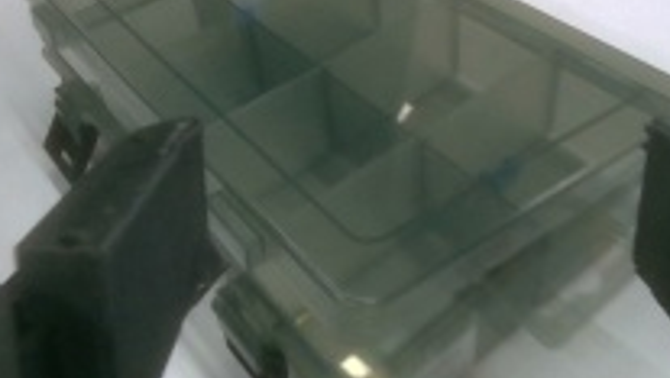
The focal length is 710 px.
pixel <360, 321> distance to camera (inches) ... 6.5
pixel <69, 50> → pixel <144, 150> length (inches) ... 7.3
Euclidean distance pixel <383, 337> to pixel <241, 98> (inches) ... 5.8
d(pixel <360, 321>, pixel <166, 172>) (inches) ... 3.5
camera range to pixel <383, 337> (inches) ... 6.4
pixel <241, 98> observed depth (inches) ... 11.1
